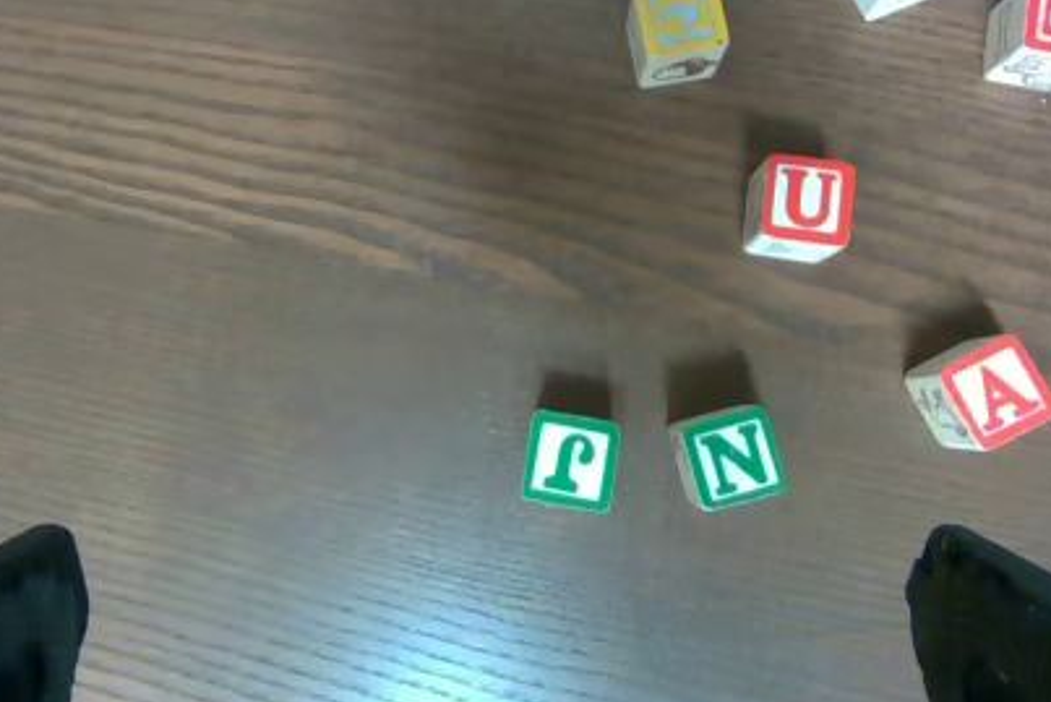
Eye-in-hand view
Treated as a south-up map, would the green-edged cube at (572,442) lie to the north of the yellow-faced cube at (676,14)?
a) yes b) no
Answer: a
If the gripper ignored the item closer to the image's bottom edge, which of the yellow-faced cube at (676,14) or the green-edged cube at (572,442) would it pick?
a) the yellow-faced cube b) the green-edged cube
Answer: a
